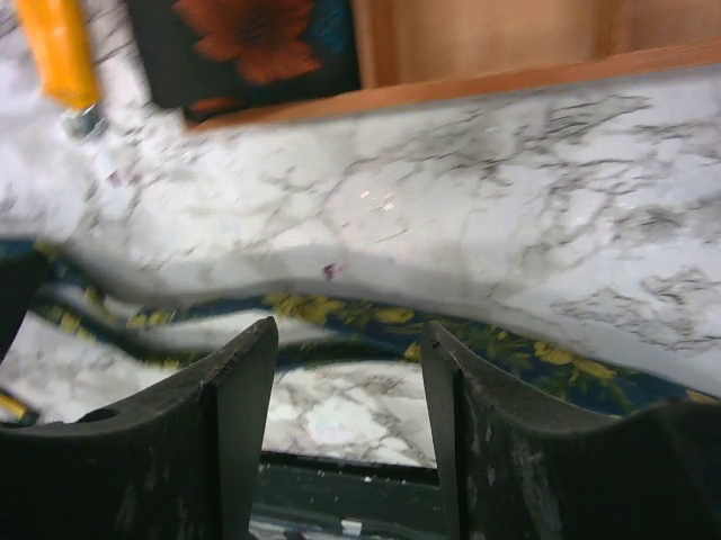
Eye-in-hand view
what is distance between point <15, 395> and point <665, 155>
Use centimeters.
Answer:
53.3 centimeters
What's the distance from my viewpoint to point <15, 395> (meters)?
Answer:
0.409 meters
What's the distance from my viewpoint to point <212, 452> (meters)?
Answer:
0.089 meters
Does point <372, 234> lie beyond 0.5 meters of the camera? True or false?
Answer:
false
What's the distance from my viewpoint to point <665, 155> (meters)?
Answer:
0.183 meters
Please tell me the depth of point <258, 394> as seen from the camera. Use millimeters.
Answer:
126 millimeters
